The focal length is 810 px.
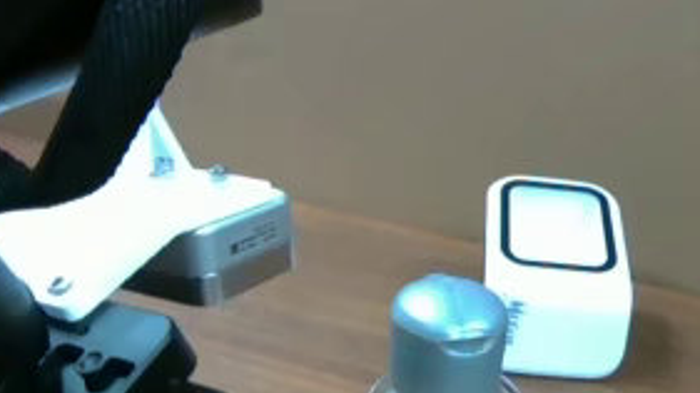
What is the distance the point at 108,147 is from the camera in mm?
152

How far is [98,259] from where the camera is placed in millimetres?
204

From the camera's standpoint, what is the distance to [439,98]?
0.638 m

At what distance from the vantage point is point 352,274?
0.597 meters

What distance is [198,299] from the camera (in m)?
0.226

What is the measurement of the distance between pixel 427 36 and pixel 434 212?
0.465 ft

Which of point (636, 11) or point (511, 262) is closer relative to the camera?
point (511, 262)

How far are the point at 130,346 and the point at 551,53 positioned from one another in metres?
0.462

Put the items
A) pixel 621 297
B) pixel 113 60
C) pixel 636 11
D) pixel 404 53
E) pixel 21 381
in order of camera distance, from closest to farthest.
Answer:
pixel 113 60, pixel 21 381, pixel 621 297, pixel 636 11, pixel 404 53

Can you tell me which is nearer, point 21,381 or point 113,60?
point 113,60

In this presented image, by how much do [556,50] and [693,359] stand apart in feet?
0.791

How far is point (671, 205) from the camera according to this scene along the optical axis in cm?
57.3

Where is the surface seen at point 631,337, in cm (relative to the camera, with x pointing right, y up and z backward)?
(19.0, -9.4, -51.9)

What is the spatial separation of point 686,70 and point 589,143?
8.8 cm

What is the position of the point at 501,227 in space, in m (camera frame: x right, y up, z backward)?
(0.096, -0.019, -0.501)

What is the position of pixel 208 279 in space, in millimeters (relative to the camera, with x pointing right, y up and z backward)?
(-36, -22, -222)

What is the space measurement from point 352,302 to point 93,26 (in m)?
0.421

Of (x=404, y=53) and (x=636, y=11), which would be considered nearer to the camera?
(x=636, y=11)

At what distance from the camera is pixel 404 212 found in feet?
2.251

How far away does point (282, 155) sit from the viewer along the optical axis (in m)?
0.725

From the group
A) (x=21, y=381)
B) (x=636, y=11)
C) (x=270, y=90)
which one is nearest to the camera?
(x=21, y=381)

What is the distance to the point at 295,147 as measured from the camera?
0.717 metres

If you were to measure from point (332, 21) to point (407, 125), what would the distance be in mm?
98
